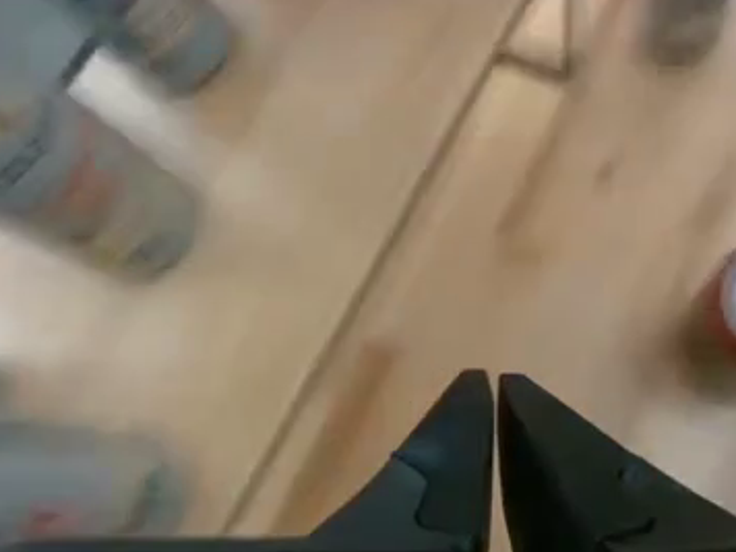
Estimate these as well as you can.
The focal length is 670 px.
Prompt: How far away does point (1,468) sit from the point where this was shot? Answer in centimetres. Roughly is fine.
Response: About 19 cm.

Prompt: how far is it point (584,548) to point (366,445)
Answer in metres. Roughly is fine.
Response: Roughly 0.36 m.

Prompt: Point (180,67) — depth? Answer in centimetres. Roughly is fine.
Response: Maybe 31 cm.

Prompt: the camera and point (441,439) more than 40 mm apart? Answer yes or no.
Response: Yes.

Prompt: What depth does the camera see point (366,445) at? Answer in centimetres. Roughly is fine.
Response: Estimated at 41 cm.

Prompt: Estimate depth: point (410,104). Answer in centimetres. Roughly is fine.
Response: Looks like 30 cm.

